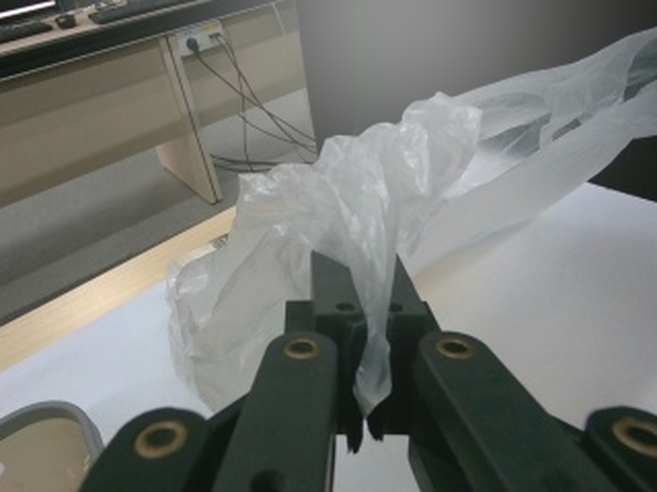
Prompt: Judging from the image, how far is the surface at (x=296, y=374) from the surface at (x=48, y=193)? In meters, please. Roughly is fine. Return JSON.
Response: {"value_m": 2.6}

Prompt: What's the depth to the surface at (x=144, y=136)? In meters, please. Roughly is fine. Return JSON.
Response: {"value_m": 1.6}

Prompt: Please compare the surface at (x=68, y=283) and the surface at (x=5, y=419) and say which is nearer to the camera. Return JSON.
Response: {"value": "surface at (x=5, y=419)"}

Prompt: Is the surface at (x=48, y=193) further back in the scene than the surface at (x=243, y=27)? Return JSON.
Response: {"value": true}

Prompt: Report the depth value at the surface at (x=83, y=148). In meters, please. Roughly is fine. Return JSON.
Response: {"value_m": 1.5}

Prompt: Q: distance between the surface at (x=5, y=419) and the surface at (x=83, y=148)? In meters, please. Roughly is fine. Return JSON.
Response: {"value_m": 1.5}

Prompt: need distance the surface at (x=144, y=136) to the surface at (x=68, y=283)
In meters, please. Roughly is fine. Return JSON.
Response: {"value_m": 0.6}

